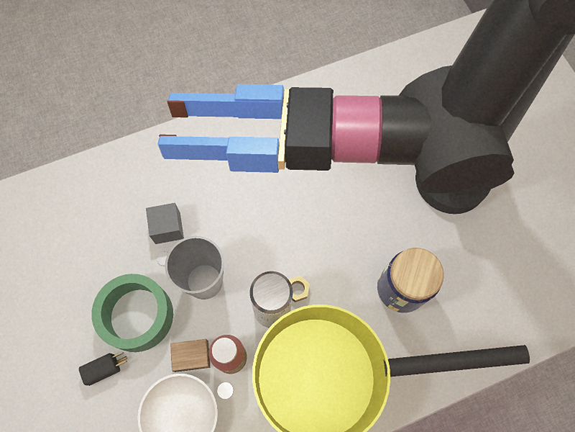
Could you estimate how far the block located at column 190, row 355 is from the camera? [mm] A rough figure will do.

Approximately 738 mm.

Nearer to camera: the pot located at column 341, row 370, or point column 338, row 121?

Point column 338, row 121 is closer.

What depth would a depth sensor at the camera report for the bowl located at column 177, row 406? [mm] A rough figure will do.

Maybe 739 mm.

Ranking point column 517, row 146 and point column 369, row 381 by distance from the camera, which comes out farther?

The more distant is point column 517, row 146.

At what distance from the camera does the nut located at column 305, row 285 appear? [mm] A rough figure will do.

Roughly 784 mm.

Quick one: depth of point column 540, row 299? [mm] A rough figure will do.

It's about 801 mm away.

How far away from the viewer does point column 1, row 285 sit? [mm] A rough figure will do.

Point column 1, row 285 sits about 793 mm away.

